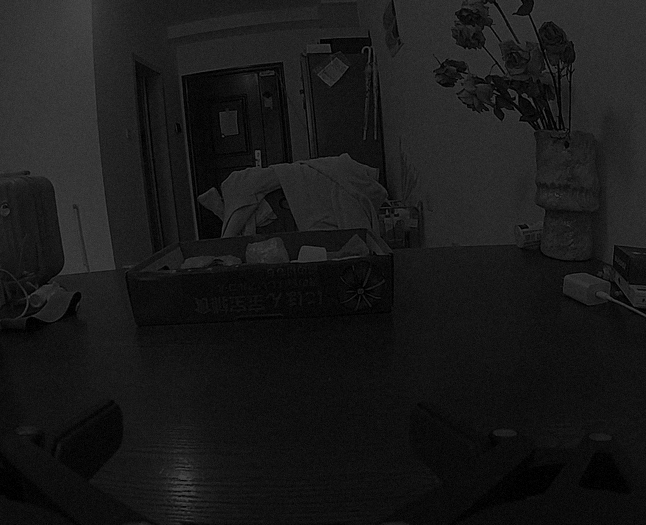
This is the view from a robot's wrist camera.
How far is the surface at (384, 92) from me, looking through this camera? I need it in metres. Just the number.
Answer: 2.92
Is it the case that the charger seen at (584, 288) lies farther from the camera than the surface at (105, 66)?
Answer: no
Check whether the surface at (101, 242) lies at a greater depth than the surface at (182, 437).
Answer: yes
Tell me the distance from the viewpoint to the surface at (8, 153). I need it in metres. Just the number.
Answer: 2.63
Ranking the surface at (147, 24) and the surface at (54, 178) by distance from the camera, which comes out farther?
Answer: surface at (147, 24)
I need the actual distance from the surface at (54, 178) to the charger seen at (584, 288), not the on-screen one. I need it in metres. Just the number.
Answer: 3.20
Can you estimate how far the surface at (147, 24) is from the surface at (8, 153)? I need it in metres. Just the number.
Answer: 1.90
